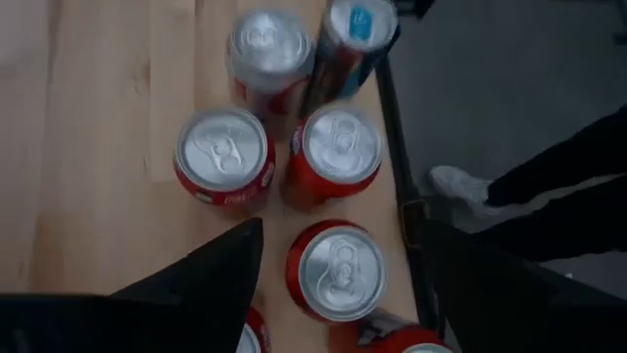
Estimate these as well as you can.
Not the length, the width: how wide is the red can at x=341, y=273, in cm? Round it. I'd estimate 6 centimeters.
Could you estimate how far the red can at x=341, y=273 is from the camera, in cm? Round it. The red can at x=341, y=273 sits about 19 centimeters away.
